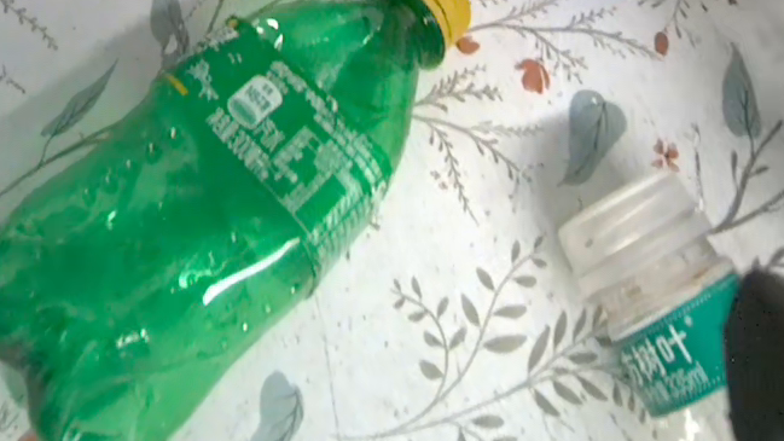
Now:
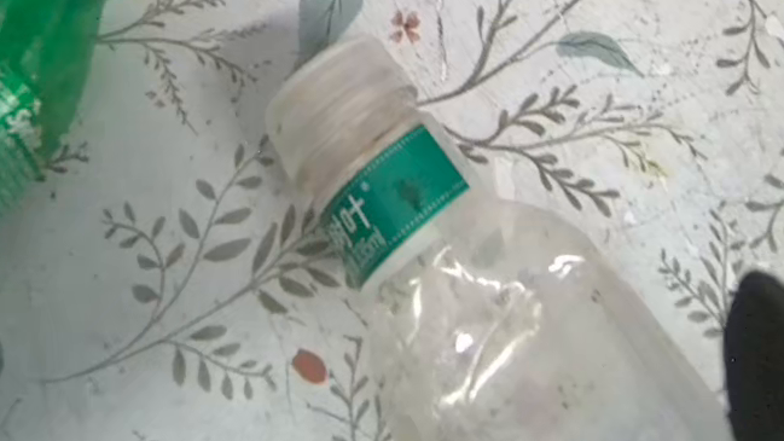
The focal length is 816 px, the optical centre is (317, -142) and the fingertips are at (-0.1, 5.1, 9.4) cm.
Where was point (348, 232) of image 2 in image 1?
[662, 360]
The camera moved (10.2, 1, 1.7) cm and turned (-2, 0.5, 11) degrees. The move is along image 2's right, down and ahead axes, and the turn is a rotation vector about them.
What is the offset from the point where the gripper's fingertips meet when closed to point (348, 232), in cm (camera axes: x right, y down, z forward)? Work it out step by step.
In image 1: (662, 360)
Lens distortion: small
With the camera's turn undone = (662, 360) rotated by (2, -0.5, -11) degrees = (732, 248)
Disparity in x = 732 − 348 = 384 px
Pixels from centre = 732 − 317 = 415 px
Depth = (focal length × move right − pixels from centre × move ahead) / disparity = (816 × 10.2 − 415 × 1.7) / 384 = (8323.2 − 705.5) / 384 = 7617.7 / 384 = 19.8 cm
Right of the camera ≈ 0.7 cm
Down from the camera ≈ 8.5 cm
From the fingertips = (right, down, depth) − fingertips = (0.7, 8.5, 19.8) − (-0.1, 5.1, 9.4) = (0.8, 3.4, 10.4) cm
Between the fingers? no
